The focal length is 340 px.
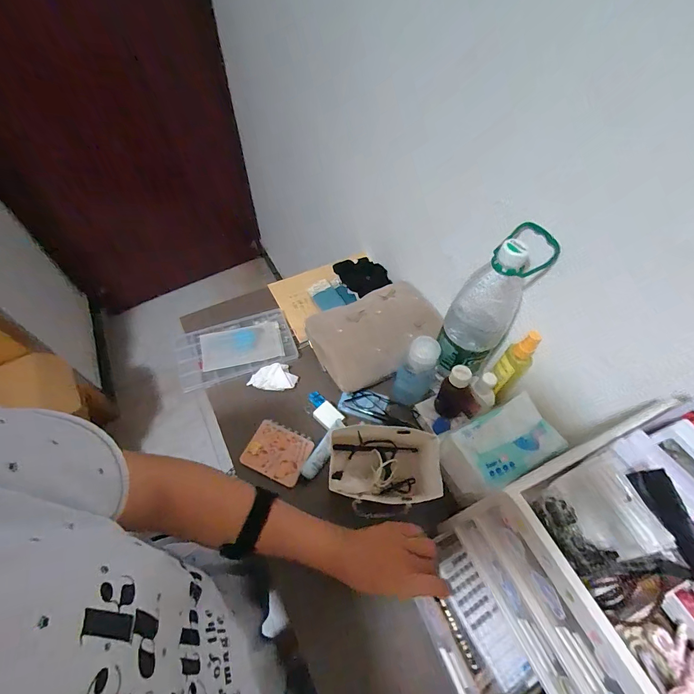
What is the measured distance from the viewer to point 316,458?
549mm

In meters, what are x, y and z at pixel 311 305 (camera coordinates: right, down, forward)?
(-0.081, -0.094, 0.784)

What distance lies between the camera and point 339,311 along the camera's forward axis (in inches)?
26.01

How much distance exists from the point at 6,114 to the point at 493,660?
4.487 ft

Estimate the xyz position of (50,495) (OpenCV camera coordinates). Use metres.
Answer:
(-0.200, 0.100, 0.232)

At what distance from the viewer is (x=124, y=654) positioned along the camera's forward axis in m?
0.208

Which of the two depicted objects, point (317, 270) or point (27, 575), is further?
point (317, 270)

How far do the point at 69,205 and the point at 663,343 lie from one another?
5.081 feet

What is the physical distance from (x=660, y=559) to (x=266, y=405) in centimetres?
53.8

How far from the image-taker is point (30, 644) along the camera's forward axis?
17.2cm

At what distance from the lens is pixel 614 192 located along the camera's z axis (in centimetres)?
54.4

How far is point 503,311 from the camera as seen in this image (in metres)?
0.475

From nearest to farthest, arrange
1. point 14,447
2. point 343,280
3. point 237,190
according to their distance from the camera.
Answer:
point 14,447
point 237,190
point 343,280

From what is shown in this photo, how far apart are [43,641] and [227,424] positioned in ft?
1.459

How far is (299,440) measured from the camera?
58.6cm

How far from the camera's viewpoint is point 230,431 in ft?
2.015

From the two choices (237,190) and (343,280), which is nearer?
(237,190)

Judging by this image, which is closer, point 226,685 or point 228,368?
point 226,685

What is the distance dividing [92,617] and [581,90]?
26.28 inches

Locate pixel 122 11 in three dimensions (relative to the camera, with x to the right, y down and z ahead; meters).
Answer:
(-0.130, -0.194, 0.199)

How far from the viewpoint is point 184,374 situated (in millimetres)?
648

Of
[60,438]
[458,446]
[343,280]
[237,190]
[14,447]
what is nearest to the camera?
[14,447]

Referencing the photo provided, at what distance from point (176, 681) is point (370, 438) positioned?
0.316 m
